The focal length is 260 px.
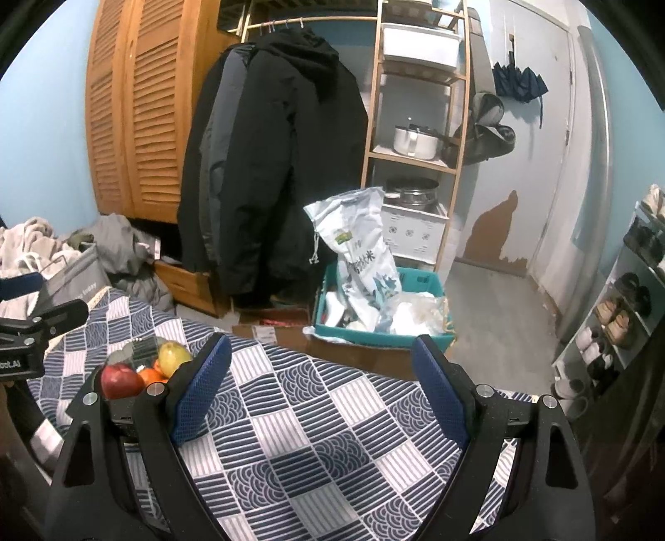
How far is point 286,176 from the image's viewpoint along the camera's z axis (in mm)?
600

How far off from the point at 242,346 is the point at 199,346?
0.102 meters

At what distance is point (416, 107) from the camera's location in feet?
2.636

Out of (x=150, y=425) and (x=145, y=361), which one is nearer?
(x=150, y=425)

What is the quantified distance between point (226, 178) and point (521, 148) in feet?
5.288

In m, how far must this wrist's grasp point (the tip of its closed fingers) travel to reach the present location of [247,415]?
0.313

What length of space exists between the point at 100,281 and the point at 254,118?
641 millimetres

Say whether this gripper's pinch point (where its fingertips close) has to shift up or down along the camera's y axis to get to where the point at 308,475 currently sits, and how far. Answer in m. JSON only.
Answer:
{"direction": "down", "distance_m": 0.272}

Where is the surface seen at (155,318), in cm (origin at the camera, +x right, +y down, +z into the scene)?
(-38.8, 11.4, 50.0)

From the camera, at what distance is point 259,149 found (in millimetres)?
541

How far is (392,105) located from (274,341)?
3.191 ft

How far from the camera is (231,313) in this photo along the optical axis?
3.446ft

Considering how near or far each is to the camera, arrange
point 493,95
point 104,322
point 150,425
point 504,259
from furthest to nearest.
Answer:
1. point 504,259
2. point 493,95
3. point 104,322
4. point 150,425

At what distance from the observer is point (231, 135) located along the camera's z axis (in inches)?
20.96

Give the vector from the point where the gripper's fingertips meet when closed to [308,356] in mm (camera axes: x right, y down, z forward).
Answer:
(-26, 128, 334)

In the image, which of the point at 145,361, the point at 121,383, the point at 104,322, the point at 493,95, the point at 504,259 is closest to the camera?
the point at 121,383

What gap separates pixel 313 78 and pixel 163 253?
36.90 inches

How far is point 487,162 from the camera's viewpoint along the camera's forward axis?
1199 mm

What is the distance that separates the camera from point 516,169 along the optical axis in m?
1.148

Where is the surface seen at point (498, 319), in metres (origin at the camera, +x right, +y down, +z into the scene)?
(0.944, 0.269, 1.111)

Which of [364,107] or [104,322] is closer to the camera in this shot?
[104,322]

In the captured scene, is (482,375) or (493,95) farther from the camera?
(482,375)

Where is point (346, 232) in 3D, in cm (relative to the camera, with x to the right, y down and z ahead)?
(5.6, -8.3, 58.0)

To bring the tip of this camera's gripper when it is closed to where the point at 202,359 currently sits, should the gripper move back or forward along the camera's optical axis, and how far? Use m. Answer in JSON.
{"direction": "back", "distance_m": 0.043}

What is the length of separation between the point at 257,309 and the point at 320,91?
778 millimetres

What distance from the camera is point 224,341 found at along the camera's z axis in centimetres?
10.1

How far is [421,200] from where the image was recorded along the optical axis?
80.3cm
